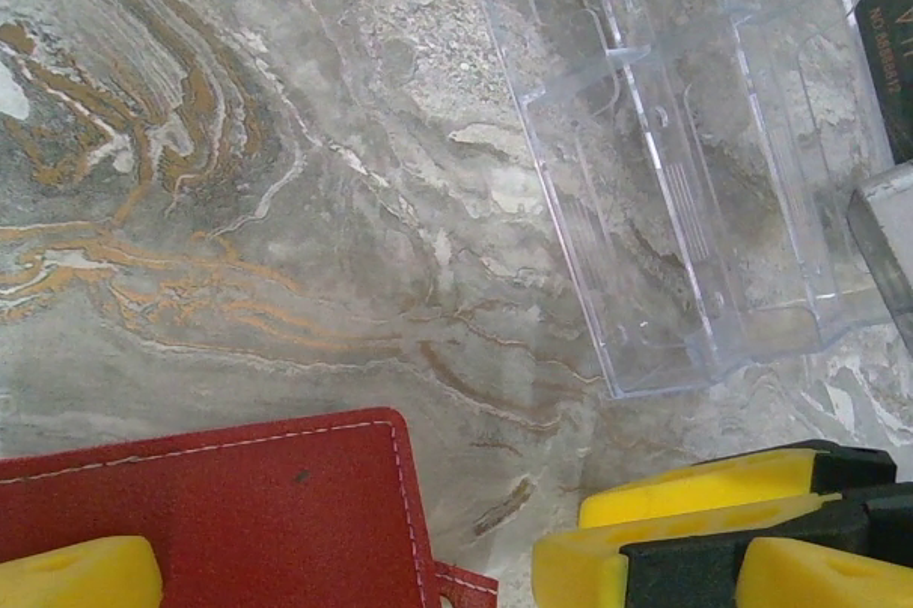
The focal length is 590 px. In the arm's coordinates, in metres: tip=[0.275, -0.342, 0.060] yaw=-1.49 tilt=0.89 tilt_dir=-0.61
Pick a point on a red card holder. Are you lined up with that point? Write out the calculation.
Red card holder: at (285, 530)
Spot straight below the gripper: (361, 553)
Gap right in the picture ~ -0.015 m
Gap up in the picture ~ 0.005 m
Picture right, in the arm's axes = (cos(yaw), sin(yaw)) = (cos(-1.49), sin(-1.49)) = (0.081, -0.997)
Picture up, in the arm's axes = (-sin(yaw), cos(yaw)) = (0.997, 0.081)
Move = gap right * picture right + gap up * picture up = -0.015 * (0.081, -0.997) + 0.005 * (0.997, 0.081) = (0.004, 0.015) m
Goal = tip + move = (0.275, -0.342) + (0.004, 0.015) = (0.279, -0.327) m
Length of the move = sqrt(0.004**2 + 0.015**2) = 0.016 m
Lined up (within 0.02 m)? 0.016 < 0.02, so yes
